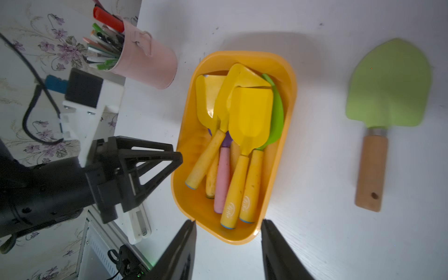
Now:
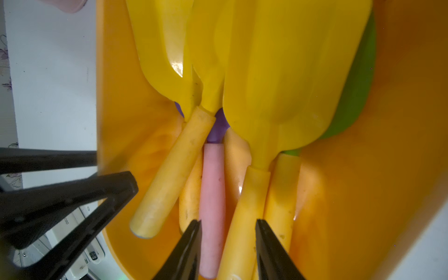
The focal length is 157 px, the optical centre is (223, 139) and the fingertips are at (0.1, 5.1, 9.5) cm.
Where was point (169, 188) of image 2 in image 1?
[204, 163]
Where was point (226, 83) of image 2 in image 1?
[229, 120]
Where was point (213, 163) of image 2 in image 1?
[224, 156]
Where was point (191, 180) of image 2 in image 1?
[213, 165]
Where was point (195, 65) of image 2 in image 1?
[218, 114]
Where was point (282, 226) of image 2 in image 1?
[253, 181]
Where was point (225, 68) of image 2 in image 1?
[229, 114]
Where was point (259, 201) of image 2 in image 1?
[243, 171]
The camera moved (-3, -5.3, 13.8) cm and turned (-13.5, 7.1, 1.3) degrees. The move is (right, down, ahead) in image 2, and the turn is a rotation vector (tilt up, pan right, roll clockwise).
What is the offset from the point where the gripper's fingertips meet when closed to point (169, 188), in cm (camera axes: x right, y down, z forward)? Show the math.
Same point in image 1: (204, 163)
Lens distortion: small
Corrected for the turn = (204, 163) rotated by (13.5, -7.1, -1.3) degrees = (184, 127)
Shift in y = 127 - 188 = -61 px
Pixels from centre = 127 - 139 = -12 px
Depth = (focal length · move down - pixels from centre · move ahead) / shift = (157 · (-5.3) - (-12) · 13.8) / (-61) = (-832.1 - (-165.6)) / (-61) = -666.5 / (-61) = 10.9 cm
Right of the camera ≈ -3.8 cm
Down from the camera ≈ 3.2 cm
From the fingertips = (right, down, depth) - fingertips = (-3.8, 3.2, 10.9) - (0.1, 5.1, 9.5) = (-3.9, -1.9, 1.4) cm
Between the fingers? no
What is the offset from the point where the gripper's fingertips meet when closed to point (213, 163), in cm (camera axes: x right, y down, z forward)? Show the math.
Same point in image 1: (224, 156)
Lens distortion: small
Corrected for the turn = (224, 156) rotated by (13.5, -7.1, -1.3) degrees = (204, 119)
Shift in y = 119 - 163 = -44 px
Pixels from centre = 119 - 139 = -20 px
Depth = (focal length · move down - pixels from centre · move ahead) / shift = (157 · (-5.3) - (-20) · 13.8) / (-44) = (-832.1 - (-276)) / (-44) = -556.1 / (-44) = 12.6 cm
Right of the camera = (x - centre x) · depth / focal length = (213 - 223) · 12.6 / 157 = -0.8 cm
Down from the camera = (y - centre y) · depth / focal length = (163 - 139) · 12.6 / 157 = 1.9 cm
From the fingertips = (right, down, depth) - fingertips = (-0.8, 1.9, 12.6) - (0.1, 5.1, 9.5) = (-0.9, -3.2, 3.1) cm
Between the fingers? no
